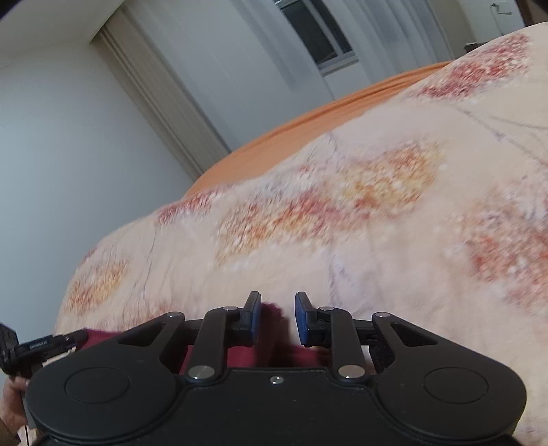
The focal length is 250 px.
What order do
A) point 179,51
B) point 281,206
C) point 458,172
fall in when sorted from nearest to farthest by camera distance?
point 458,172
point 281,206
point 179,51

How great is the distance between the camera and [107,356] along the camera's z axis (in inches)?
2.01

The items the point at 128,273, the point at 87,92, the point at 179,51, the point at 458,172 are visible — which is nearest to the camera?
the point at 458,172

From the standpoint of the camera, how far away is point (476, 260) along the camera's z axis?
12.3cm

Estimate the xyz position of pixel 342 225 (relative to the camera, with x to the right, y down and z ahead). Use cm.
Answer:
(5.3, -0.9, 21.6)

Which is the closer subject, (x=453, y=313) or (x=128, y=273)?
(x=453, y=313)

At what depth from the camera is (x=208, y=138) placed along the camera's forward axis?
92.41 inches

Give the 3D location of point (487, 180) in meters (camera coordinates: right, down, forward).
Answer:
(0.170, -0.045, 0.155)

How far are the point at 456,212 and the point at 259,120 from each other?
2.340 m

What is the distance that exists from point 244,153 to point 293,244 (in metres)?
0.956

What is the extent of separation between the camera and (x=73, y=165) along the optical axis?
54.02 inches

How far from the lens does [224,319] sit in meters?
0.086

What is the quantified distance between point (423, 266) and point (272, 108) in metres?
2.312

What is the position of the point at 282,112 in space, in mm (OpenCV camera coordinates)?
(16, -1122, 2143)

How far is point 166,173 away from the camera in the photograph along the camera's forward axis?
2.281 m

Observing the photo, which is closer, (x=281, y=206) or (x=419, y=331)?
(x=419, y=331)

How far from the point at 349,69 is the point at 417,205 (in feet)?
7.206

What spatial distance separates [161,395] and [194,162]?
273.6 cm

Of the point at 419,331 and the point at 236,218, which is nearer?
the point at 419,331

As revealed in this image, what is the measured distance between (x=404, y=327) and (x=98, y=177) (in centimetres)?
213.7

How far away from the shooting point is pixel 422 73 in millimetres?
726

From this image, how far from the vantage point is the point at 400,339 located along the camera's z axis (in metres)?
0.074

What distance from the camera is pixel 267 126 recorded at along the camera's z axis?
2.241 m
